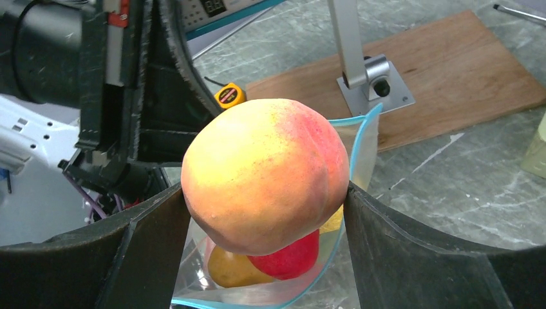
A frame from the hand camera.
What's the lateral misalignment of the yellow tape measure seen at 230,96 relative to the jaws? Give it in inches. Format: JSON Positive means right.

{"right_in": -3.5}

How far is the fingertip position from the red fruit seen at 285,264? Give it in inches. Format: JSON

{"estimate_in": 4.7}

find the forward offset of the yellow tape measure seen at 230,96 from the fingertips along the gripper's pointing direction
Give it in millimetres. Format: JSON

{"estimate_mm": 355}

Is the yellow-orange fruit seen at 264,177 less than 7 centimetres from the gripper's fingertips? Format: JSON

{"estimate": true}

